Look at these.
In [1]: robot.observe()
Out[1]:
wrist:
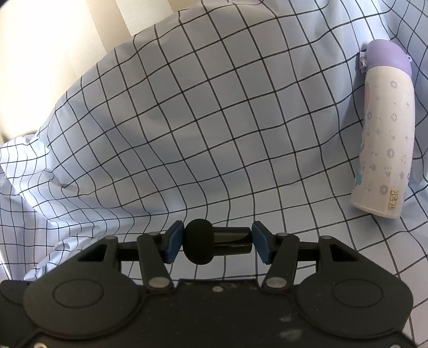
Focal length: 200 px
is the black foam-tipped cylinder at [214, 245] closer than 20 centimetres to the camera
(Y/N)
Y

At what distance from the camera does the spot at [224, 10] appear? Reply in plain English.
Along the camera's viewing axis, the spot at [224, 10] is 16.5 centimetres out.

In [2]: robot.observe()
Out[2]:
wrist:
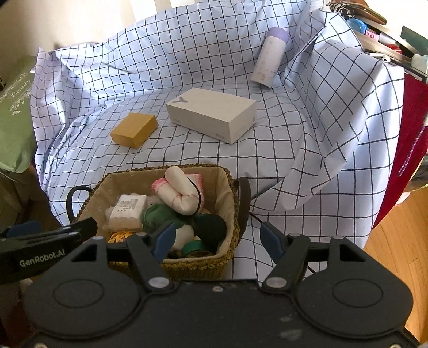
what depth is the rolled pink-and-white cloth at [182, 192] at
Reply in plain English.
The camera is separated from the rolled pink-and-white cloth at [182, 192] by 27.0 centimetres.

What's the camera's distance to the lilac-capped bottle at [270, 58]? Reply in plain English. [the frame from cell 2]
The depth of the lilac-capped bottle at [270, 58] is 45.1 centimetres.

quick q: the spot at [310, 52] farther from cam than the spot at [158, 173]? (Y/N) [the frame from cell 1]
N

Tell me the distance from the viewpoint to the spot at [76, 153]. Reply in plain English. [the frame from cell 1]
The spot at [76, 153] sits 24.9 centimetres from the camera.

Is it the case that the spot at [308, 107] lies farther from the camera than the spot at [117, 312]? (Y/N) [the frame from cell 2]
Y

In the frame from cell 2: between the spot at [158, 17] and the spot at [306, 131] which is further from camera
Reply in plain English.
From the camera's viewpoint, the farther of the spot at [158, 17] and the spot at [306, 131] is the spot at [158, 17].

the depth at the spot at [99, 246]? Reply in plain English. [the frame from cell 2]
The estimated depth of the spot at [99, 246] from the camera is 7.1 centimetres.

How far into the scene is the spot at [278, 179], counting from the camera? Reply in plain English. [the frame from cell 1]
From where the picture was taken, the spot at [278, 179] is about 24.4 centimetres away.

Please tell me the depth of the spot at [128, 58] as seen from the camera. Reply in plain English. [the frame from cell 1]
The spot at [128, 58] appears at a camera distance of 20.0 centimetres.

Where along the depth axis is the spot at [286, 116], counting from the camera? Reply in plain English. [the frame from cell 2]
The picture puts the spot at [286, 116] at a depth of 38.9 centimetres.

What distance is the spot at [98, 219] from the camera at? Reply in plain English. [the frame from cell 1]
The camera is separated from the spot at [98, 219] by 30.6 centimetres.

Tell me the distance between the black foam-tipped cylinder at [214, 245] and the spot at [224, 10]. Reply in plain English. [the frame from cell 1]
Going straight from the black foam-tipped cylinder at [214, 245] to the spot at [224, 10] covers 23.1 centimetres.

